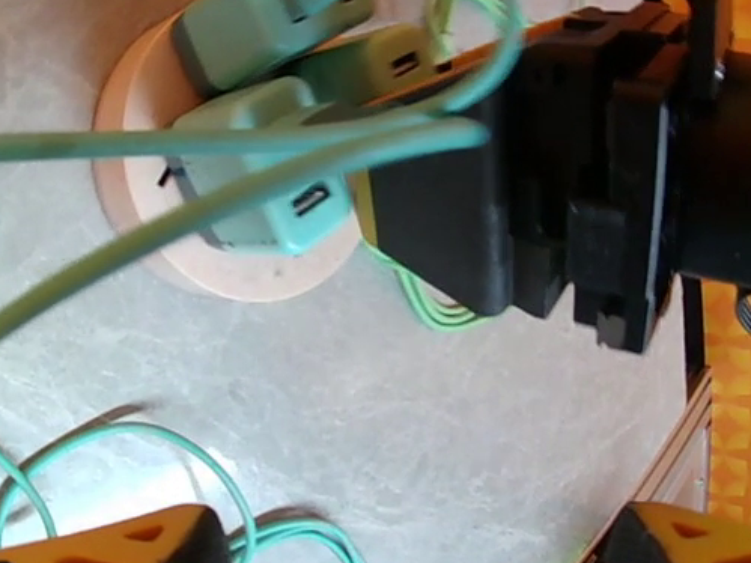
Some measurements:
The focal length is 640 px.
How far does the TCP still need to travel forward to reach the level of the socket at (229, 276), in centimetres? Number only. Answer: 9.9
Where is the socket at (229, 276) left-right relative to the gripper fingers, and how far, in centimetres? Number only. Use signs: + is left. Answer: 5.5
